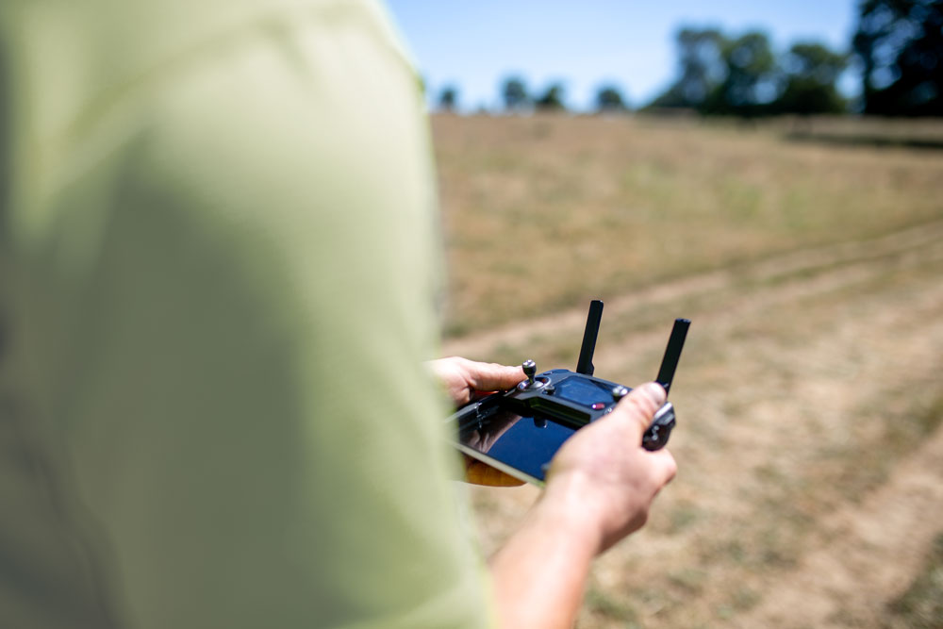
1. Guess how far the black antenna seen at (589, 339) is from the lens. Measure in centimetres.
around 78 centimetres
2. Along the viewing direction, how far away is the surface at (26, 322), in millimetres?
around 342 millimetres
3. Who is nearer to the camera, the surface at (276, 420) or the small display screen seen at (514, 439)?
the surface at (276, 420)
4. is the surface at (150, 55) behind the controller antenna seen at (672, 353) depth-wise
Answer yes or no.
no
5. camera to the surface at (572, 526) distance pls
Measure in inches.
around 19 inches
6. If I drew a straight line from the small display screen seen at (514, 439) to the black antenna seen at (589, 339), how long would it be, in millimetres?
around 162 millimetres
